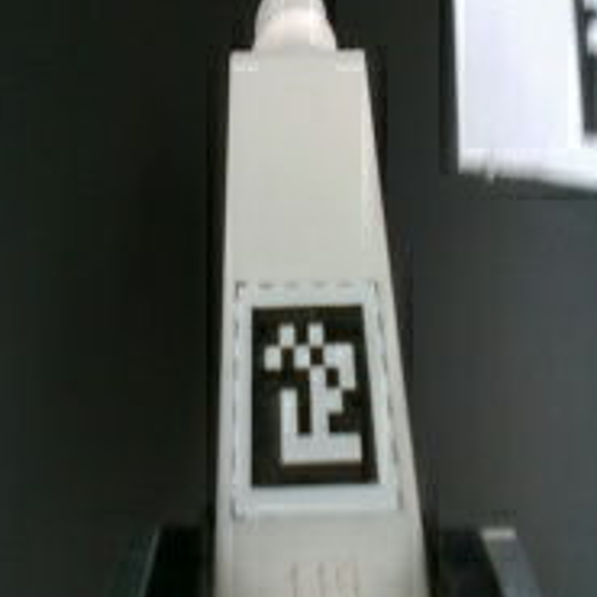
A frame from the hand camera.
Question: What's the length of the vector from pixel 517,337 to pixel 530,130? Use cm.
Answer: Looks like 4.8 centimeters.

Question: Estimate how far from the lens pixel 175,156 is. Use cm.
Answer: It's about 18.0 centimeters away.

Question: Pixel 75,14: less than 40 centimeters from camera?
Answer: Yes.

